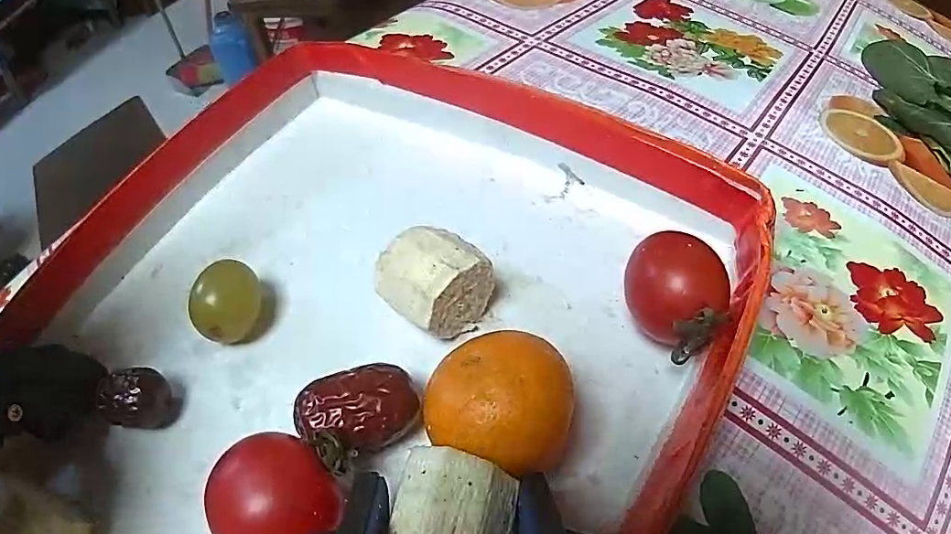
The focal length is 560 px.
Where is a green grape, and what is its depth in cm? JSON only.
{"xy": [223, 300], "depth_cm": 15.5}
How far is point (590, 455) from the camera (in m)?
0.14
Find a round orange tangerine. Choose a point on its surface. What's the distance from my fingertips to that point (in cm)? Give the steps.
Where the fingertips would meet: at (448, 499), depth: about 12.9 cm
Round orange tangerine: at (499, 399), depth: about 11.6 cm
Ahead = object depth - fingertip depth = 11.6 - 12.9 = -1.3 cm
Right of the fingertips: about 1.0 cm
Down from the fingertips: about -2.5 cm
Distance = sqrt(ahead^2 + right^2 + down^2) = sqrt((-1.3)^2 + 1.0^2 + (-2.5)^2) = 3.0 cm
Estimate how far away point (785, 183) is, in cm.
18.4
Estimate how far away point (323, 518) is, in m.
0.12
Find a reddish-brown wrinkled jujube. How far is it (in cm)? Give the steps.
Position in the image: (356, 410)
Opposite edges: (334, 373), (379, 450)
Apparent size = sqrt((379 - 334)^2 + (450 - 373)^2) = 89 px
True size: about 2.2 cm
Distance from the camera = focal length * true size / apparent size = 560 * 2.2 / 89 = 13.8 cm
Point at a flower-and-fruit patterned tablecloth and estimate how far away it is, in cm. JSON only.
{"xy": [859, 303], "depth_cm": 15.1}
